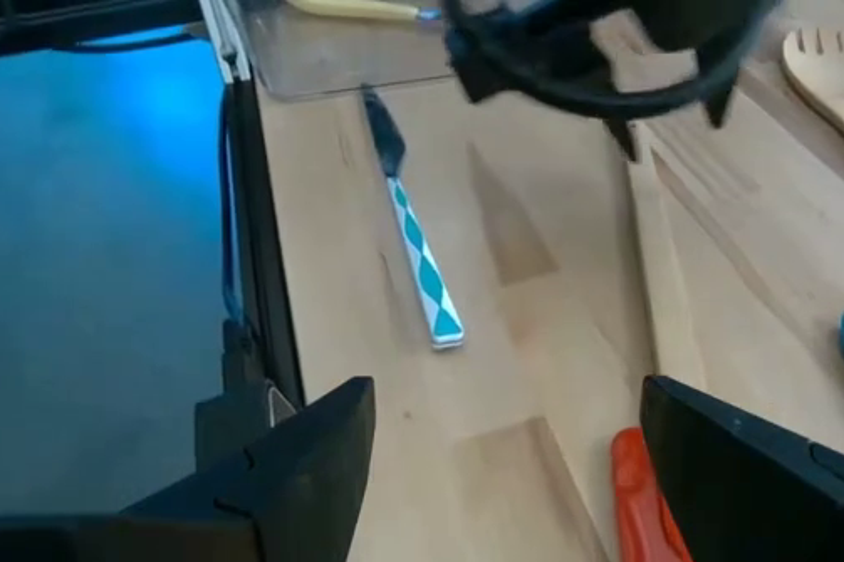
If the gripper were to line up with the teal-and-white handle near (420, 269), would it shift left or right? My answer: left.
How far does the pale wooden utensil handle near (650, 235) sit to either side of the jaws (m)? I'd say 0.09 meters right.
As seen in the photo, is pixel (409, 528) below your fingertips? Yes.
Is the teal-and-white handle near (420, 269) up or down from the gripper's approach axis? The gripper should go down.
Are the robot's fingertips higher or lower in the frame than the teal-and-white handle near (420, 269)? The robot's fingertips are lower in the frame.
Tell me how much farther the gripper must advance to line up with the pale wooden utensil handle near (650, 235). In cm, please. Estimated 19 centimeters.
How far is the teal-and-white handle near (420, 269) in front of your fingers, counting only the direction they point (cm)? Something like 16 centimeters.
